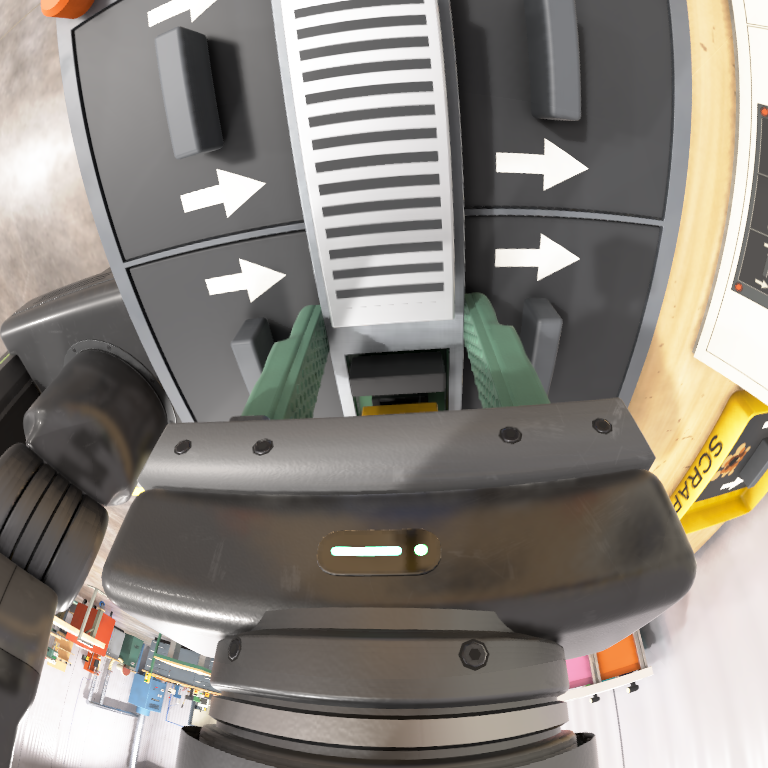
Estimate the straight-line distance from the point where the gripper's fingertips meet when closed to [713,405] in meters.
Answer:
0.272

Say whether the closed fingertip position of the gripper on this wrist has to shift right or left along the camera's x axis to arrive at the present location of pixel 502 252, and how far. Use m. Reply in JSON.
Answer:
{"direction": "right", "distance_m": 0.045}

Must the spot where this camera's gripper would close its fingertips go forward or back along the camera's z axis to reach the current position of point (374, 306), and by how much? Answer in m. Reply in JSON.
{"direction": "back", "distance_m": 0.035}

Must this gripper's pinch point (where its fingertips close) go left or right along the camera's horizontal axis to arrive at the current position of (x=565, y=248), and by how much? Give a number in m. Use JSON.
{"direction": "right", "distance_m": 0.074}

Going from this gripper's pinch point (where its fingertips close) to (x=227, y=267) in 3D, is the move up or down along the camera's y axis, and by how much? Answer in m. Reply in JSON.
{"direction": "up", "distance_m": 0.024}

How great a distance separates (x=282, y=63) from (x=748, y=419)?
1.165 feet

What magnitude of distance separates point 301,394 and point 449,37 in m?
0.130

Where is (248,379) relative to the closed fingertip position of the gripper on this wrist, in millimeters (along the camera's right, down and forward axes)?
(-67, 27, 4)

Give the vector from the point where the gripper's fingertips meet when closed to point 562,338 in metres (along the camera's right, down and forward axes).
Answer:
(0.084, 0.006, 0.010)

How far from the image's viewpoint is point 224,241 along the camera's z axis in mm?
145

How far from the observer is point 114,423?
284 mm

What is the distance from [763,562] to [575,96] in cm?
57.8

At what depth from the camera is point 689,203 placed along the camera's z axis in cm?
13.6

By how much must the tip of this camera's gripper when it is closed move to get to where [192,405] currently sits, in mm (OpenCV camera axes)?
(-120, 42, 46)

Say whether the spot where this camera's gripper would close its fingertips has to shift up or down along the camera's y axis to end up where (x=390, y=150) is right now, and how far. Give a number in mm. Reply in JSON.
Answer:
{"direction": "up", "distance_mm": 39}

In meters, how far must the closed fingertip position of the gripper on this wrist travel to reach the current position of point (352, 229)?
0.057

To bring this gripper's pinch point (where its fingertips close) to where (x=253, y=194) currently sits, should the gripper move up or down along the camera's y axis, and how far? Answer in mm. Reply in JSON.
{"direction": "up", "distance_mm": 48}

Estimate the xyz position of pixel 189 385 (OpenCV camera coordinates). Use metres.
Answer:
(-0.112, 0.001, 0.197)

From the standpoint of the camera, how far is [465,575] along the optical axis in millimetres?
49

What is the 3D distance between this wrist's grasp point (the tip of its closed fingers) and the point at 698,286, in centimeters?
18.6
